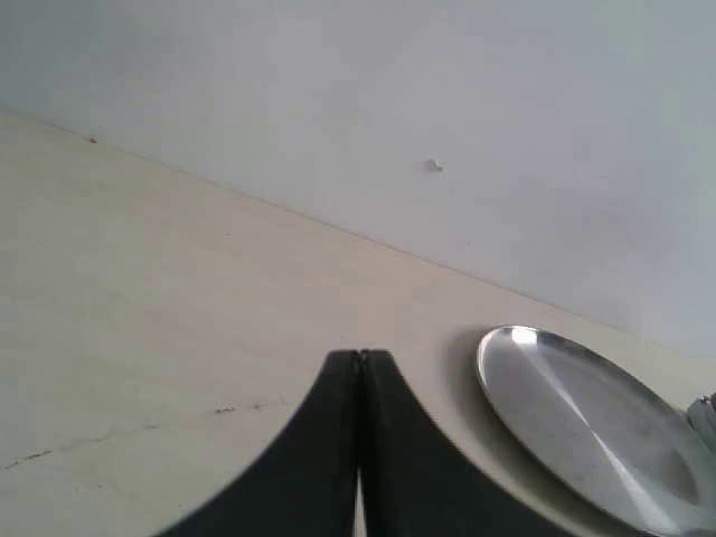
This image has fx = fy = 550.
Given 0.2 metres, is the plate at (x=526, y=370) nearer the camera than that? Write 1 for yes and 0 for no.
0
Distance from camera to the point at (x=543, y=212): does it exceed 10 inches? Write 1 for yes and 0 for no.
1
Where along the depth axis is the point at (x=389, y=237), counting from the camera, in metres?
Somewhere near 0.707 metres.
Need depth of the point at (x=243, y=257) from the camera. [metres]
Looks like 0.552 metres.
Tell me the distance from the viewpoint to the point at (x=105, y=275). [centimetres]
Estimated at 44.9 centimetres.
